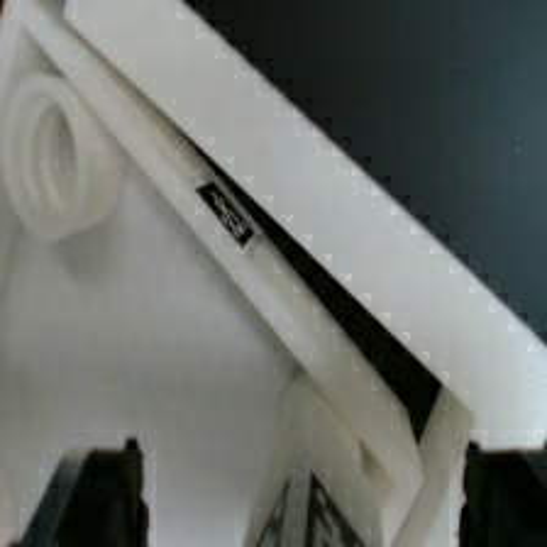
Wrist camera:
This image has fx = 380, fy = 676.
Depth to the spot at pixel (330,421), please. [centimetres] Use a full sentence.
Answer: From the lens, the spot at pixel (330,421) is about 12.3 centimeters away.
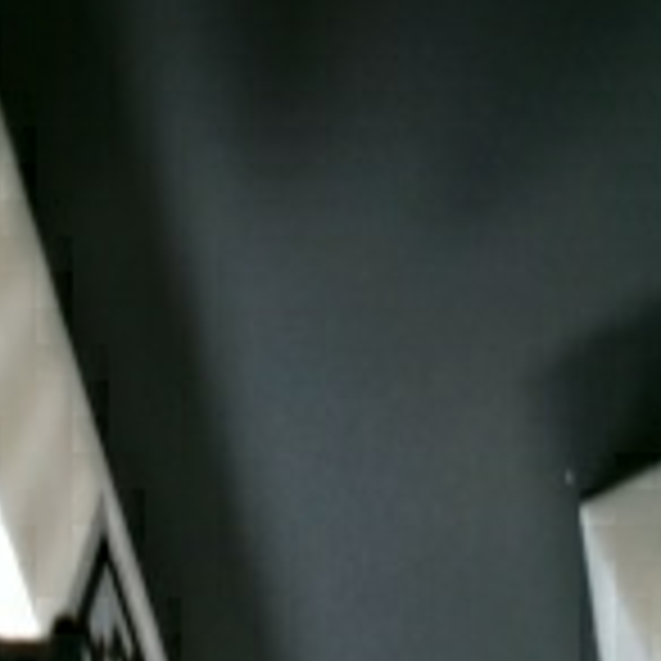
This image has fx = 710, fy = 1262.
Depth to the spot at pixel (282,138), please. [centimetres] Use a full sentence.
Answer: From the lens, the spot at pixel (282,138) is about 11.9 centimeters away.
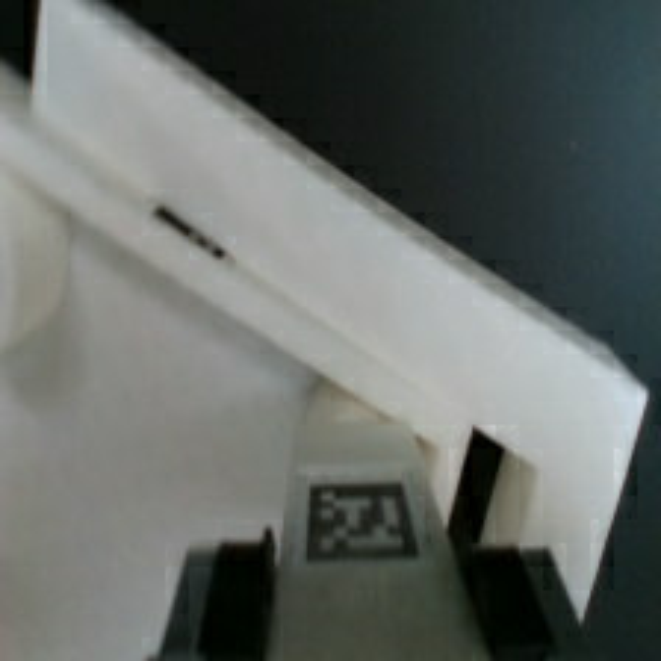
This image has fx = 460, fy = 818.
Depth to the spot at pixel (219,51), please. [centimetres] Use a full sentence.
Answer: From the lens, the spot at pixel (219,51) is about 14.9 centimeters away.
